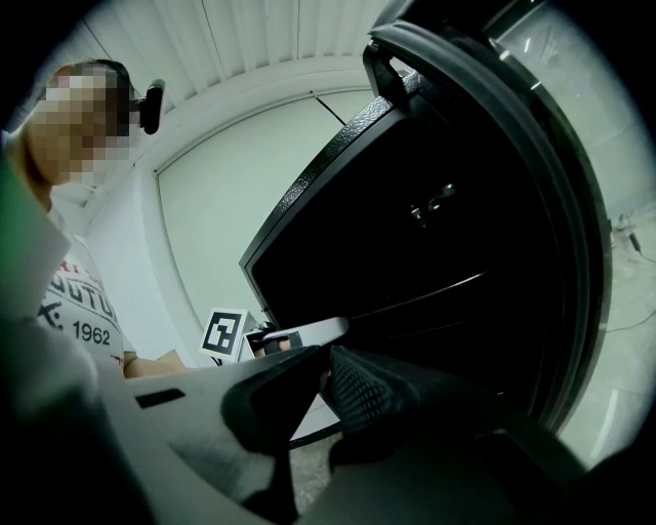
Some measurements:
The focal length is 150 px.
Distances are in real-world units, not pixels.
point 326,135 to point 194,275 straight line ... 139.5 centimeters.
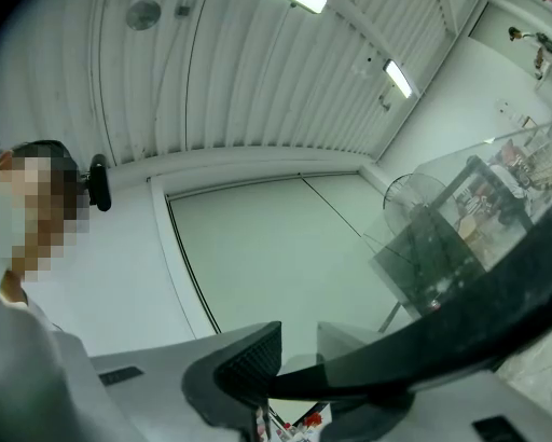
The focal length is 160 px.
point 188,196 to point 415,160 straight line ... 411.9 centimeters.
